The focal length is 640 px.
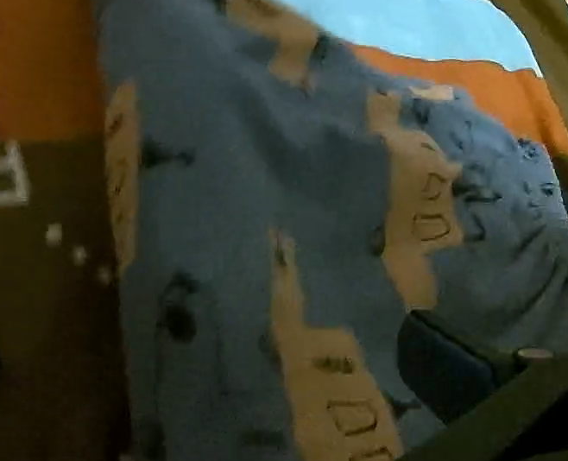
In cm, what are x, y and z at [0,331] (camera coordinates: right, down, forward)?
(-6.9, 2.7, 14.7)

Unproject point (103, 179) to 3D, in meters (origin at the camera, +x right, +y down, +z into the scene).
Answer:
(-0.053, -0.015, 0.184)

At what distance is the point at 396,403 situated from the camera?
0.172 meters

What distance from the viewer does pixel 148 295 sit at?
0.481 ft

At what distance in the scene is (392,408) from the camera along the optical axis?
168 mm

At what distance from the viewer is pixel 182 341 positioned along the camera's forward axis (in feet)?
0.469

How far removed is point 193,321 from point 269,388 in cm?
2.4

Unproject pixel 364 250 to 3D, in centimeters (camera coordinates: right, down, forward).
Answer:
(2.4, 0.6, 18.9)

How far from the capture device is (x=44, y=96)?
18.7 centimetres

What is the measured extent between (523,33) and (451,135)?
26.3cm

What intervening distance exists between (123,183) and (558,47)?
421 mm

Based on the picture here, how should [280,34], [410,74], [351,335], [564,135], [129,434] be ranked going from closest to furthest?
1. [129,434]
2. [351,335]
3. [280,34]
4. [410,74]
5. [564,135]

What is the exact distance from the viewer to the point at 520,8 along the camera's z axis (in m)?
0.462

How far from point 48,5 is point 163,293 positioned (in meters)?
0.124

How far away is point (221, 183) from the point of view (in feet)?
0.536

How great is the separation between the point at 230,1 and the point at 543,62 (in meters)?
0.325

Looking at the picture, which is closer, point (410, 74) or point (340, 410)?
point (340, 410)

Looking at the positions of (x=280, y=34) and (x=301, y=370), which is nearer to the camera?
(x=301, y=370)

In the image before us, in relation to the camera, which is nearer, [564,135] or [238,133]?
[238,133]

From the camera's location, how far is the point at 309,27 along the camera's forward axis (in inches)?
8.54

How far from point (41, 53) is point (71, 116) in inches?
1.05

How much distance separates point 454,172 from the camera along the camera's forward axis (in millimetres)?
224

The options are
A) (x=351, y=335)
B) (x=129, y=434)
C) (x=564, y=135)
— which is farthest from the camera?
(x=564, y=135)
